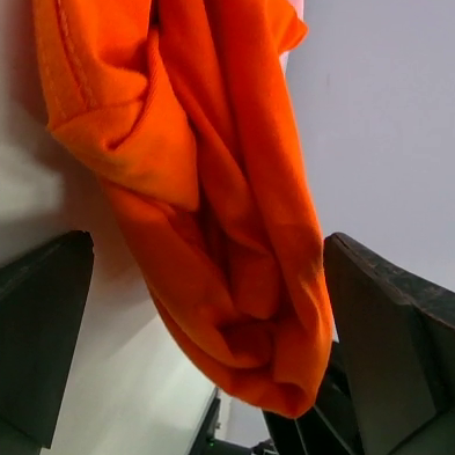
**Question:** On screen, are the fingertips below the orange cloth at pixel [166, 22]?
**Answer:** Yes

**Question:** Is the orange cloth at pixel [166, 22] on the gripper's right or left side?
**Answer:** Left

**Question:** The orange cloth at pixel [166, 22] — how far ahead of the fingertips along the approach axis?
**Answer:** ~1.6 inches

